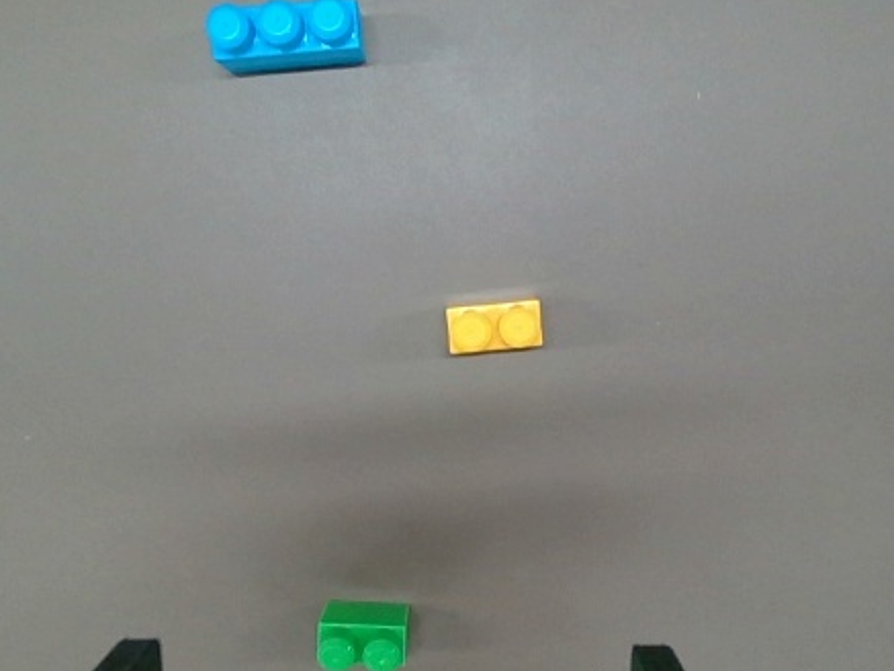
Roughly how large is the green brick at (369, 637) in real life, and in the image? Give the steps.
True size ≈ 6.3 cm
Edge pixels: (317, 635), (407, 639)
Apparent size = sqrt((407 - 317)^2 + (639 - 635)^2) = 90 px
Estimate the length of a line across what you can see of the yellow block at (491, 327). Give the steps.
True size ≈ 6.1 cm
Edge pixels: (449, 331), (541, 323)
Apparent size = sqrt((541 - 449)^2 + (331 - 323)^2) = 92 px
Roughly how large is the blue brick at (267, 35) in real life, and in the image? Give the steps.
True size ≈ 9.5 cm
Edge pixels: (209, 41), (361, 27)
Apparent size = sqrt((361 - 209)^2 + (41 - 27)^2) = 153 px
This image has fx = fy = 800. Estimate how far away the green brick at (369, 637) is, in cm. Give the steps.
Distance = focal length * true size / apparent size = 800 * 6.3 / 90 = 56.0 cm
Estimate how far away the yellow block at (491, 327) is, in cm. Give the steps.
Distance = focal length * true size / apparent size = 800 * 6.1 / 92 = 53.0 cm
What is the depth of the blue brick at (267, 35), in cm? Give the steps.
Distance = focal length * true size / apparent size = 800 * 9.5 / 153 = 49.7 cm
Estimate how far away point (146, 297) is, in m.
0.56
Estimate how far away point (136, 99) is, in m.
0.54
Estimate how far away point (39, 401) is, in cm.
57.3
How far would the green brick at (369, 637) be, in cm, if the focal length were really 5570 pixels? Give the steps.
Distance = focal length * true size / apparent size = 5570 * 6.3 / 90 = 389.9 cm
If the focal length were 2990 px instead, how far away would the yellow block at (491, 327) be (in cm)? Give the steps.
Distance = focal length * true size / apparent size = 2990 * 6.1 / 92 = 198.2 cm
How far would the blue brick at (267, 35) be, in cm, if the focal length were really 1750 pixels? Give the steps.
Distance = focal length * true size / apparent size = 1750 * 9.5 / 153 = 108.7 cm
